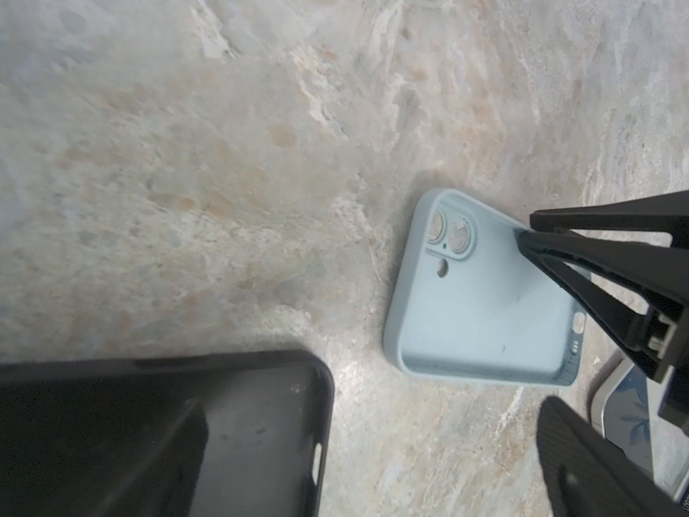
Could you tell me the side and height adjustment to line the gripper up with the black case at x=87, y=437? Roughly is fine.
7 centimeters left, 0 centimeters down
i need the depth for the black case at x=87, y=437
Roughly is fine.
about 9 centimeters
